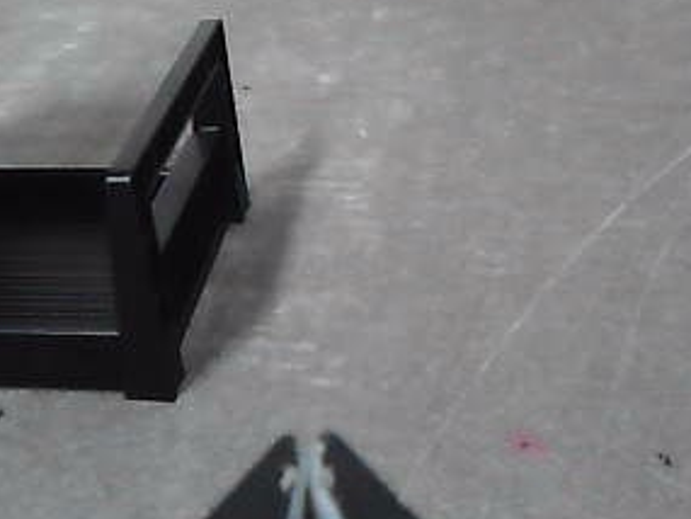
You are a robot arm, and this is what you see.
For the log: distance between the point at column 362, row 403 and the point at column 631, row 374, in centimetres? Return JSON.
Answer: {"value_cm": 8.1}
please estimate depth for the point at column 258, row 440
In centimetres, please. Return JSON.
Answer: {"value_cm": 31.9}
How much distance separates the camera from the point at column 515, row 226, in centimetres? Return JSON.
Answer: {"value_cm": 40.4}
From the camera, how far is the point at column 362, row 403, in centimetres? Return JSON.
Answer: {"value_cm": 32.9}
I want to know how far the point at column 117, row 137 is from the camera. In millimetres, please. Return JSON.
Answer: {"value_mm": 495}
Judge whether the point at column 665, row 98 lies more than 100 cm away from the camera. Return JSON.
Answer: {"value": false}
